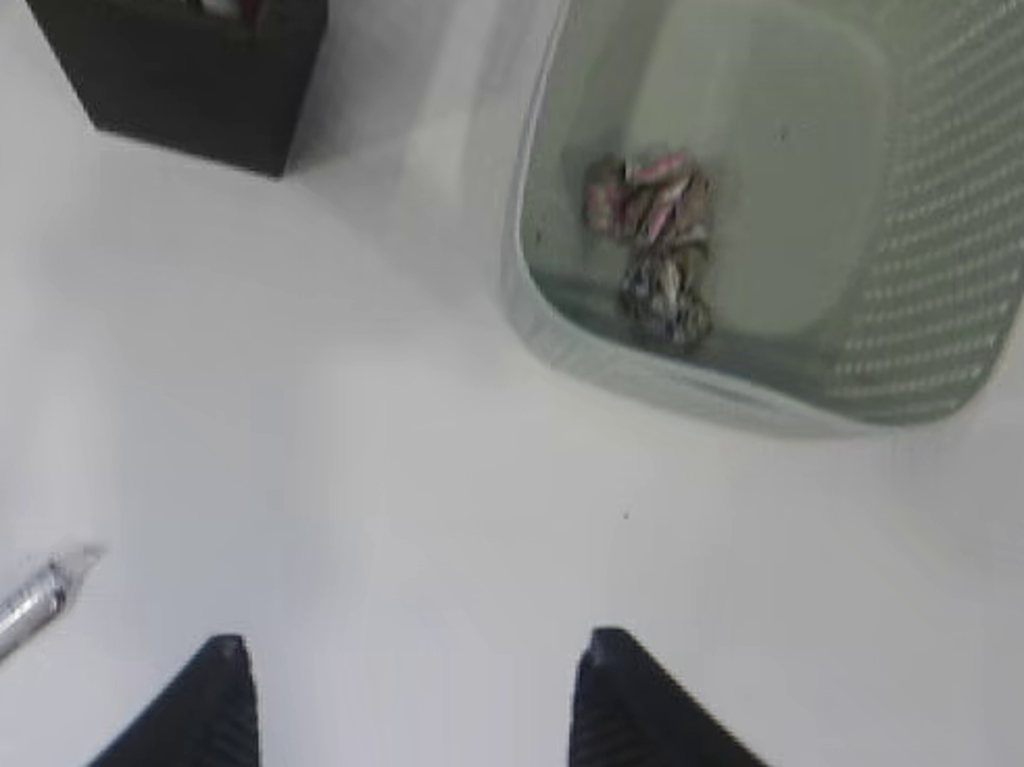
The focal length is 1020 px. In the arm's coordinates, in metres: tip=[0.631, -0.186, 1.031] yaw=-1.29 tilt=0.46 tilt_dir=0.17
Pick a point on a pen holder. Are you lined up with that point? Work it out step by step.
Pen holder: pixel (178, 61)
Spot straight below the gripper: (362, 537)
Gap right in the image ≈ -0.057 m
Gap up in the image ≈ 0.150 m
Image right, in the arm's axes = (cos(yaw), sin(yaw)) = (cos(-1.29), sin(-1.29)) = (0.277, -0.961)
Image up, in the arm's axes = (-sin(yaw), cos(yaw)) = (0.961, 0.277)
Move = gap right * image right + gap up * image up = -0.057 * (0.277, -0.961) + 0.150 * (0.961, 0.277) = (0.128, 0.096) m
New position = tip + move = (0.631, -0.186) + (0.128, 0.096) = (0.759, -0.090) m
Length of the move = sqrt(0.128^2 + 0.096^2) = 0.160 m
Lined up (within 0.02 m)? 0.160 >= 0.02, so no
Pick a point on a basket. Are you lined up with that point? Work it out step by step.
Basket: pixel (920, 238)
Spot straight below the gripper: (362, 537)
Gap right in the image ≈ 0.195 m
Gap up in the image ≈ 0.104 m
Image right, in the arm's axes = (cos(yaw), sin(yaw)) = (cos(-1.29), sin(-1.29)) = (0.277, -0.961)
Image up, in the arm's axes = (-sin(yaw), cos(yaw)) = (0.961, 0.277)
Move = gap right * image right + gap up * image up = 0.195 * (0.277, -0.961) + 0.104 * (0.961, 0.277) = (0.154, -0.159) m
New position = tip + move = (0.631, -0.186) + (0.154, -0.159) = (0.785, -0.345) m
Length of the move = sqrt(0.154^2 + (-0.159)^2) = 0.221 m
Lined up (within 0.02 m)? 0.221 >= 0.02, so no
